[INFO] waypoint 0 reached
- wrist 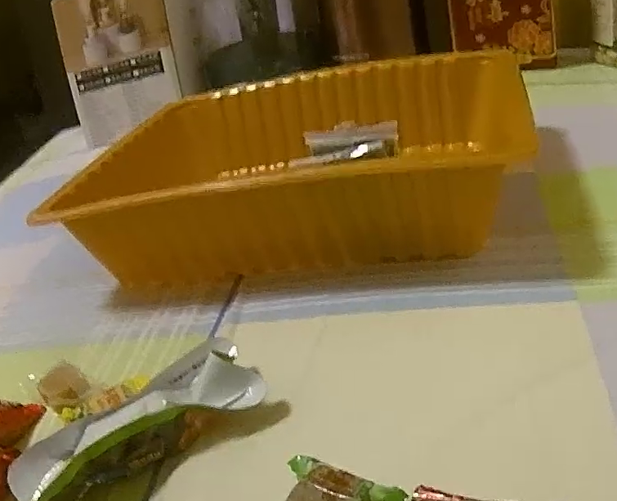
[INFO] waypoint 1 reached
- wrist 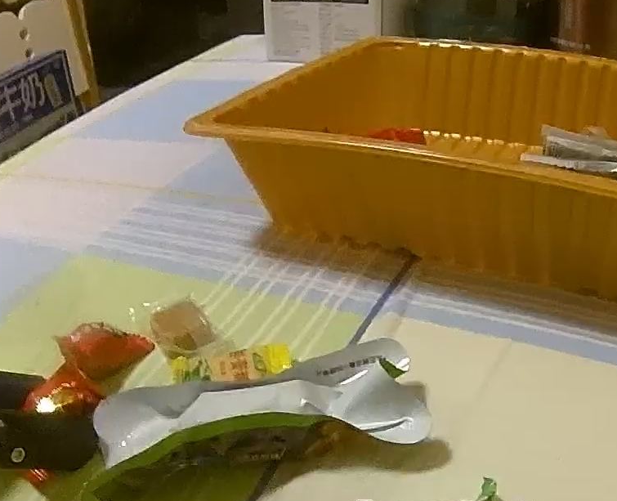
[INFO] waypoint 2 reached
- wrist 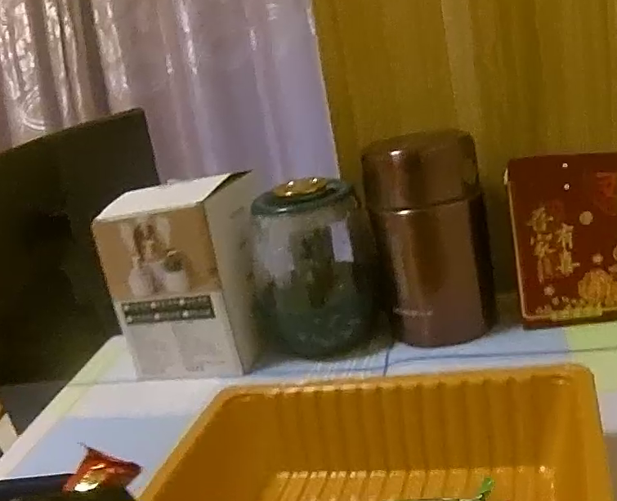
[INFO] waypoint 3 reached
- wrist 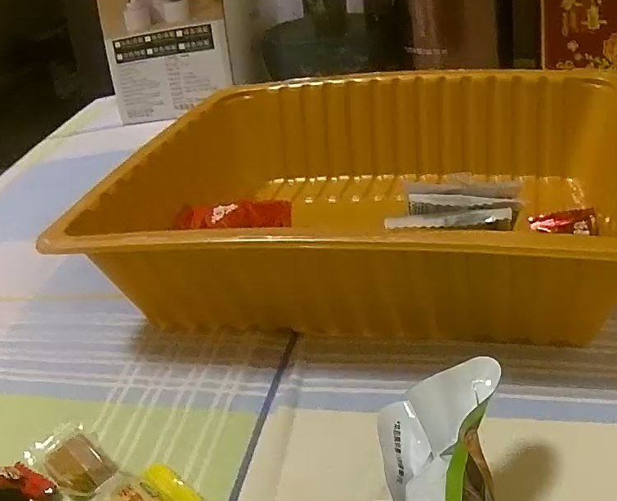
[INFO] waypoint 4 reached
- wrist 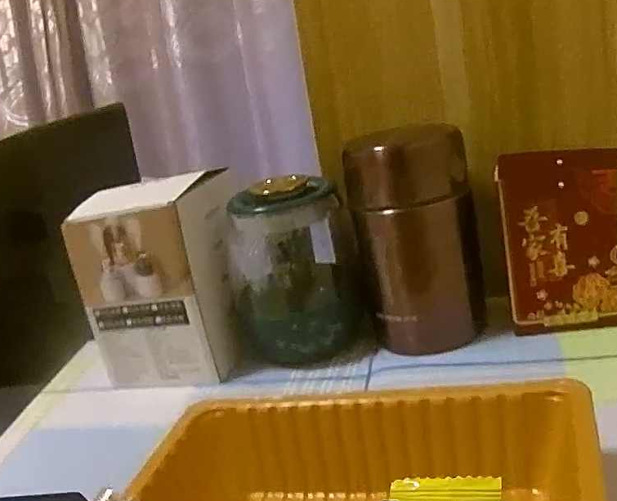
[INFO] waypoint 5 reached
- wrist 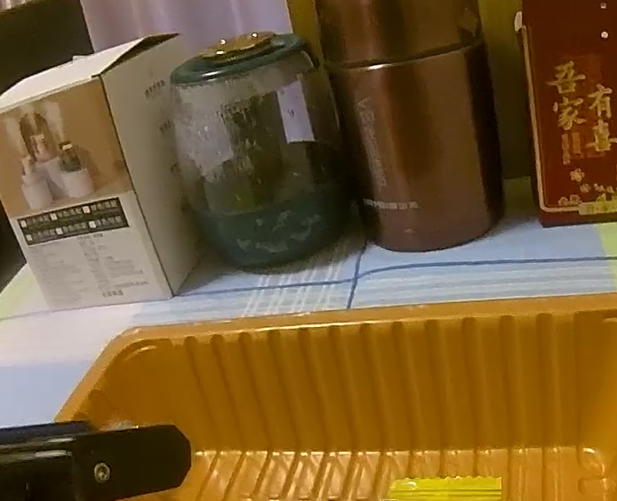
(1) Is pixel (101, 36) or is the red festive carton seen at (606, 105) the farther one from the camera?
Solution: The more distant is pixel (101, 36).
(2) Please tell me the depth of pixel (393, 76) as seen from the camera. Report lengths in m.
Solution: About 0.386 m from the camera.
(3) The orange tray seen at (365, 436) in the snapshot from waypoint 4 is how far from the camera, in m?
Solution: Roughly 0.375 m from the viewpoint.
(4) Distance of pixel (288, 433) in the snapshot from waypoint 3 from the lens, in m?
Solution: Close to 0.224 m.
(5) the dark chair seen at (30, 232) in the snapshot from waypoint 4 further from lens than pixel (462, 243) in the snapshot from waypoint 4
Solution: Yes
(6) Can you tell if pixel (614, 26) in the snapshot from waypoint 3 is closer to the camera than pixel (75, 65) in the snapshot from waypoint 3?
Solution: Yes
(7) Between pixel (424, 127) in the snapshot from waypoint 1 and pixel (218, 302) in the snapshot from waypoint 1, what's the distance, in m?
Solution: About 0.223 m.
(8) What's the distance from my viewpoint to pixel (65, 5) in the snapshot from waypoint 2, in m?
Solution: Roughly 1.518 m from the viewpoint.
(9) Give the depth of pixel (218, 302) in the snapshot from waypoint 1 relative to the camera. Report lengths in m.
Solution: Estimated at 0.274 m.
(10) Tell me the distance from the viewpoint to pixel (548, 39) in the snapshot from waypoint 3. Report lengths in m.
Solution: It's roughly 0.501 m from the lens.
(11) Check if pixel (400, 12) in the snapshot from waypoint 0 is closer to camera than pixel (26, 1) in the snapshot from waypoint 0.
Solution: Yes
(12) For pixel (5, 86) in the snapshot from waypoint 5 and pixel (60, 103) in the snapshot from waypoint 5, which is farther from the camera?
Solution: Pixel (5, 86) in the snapshot from waypoint 5 is further.
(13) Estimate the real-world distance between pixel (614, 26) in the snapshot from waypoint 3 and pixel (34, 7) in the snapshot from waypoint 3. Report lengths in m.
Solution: They're about 0.733 m apart.
